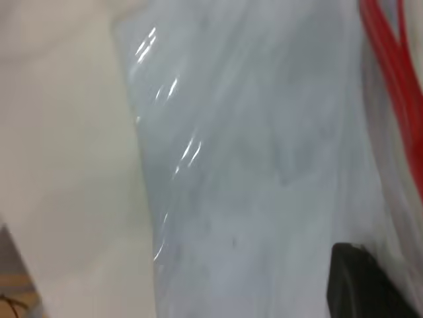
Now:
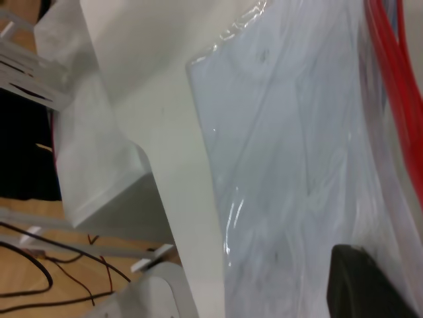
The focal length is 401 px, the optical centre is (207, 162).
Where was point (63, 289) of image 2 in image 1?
out of view
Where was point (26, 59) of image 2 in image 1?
out of view
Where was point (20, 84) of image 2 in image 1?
out of view
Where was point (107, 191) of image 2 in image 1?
out of view
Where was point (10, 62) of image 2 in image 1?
out of view
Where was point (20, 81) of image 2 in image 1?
out of view
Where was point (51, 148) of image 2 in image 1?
out of view
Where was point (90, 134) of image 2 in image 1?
out of view
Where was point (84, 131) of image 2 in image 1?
out of view
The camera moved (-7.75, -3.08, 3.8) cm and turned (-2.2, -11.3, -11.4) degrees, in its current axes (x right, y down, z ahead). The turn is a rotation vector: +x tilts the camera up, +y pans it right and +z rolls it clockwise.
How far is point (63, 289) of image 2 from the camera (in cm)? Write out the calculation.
In image 1: out of view, so can't triangulate
Estimated depth ≈ 162.2 cm
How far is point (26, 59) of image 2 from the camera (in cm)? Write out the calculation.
In image 1: out of view, so can't triangulate
Estimated depth ≈ 95.9 cm
